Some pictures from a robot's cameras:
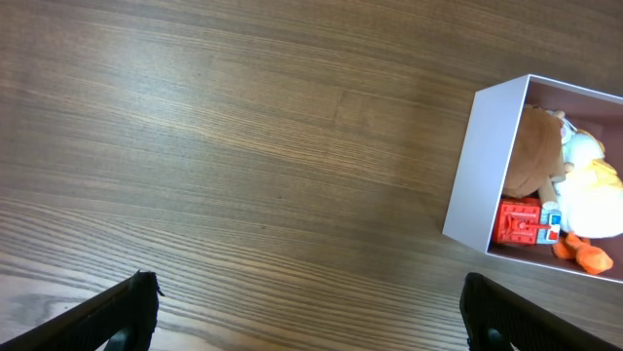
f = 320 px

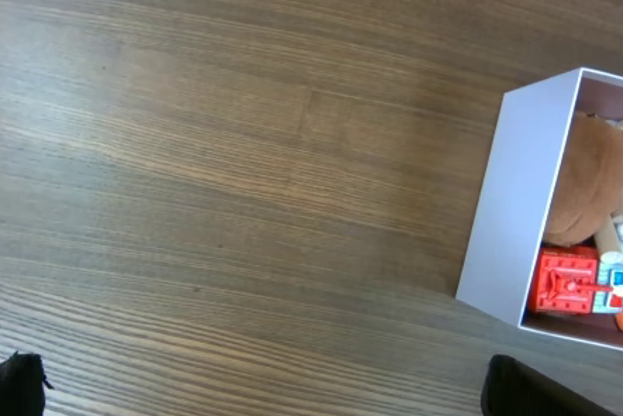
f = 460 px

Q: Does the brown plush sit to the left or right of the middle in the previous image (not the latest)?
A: right
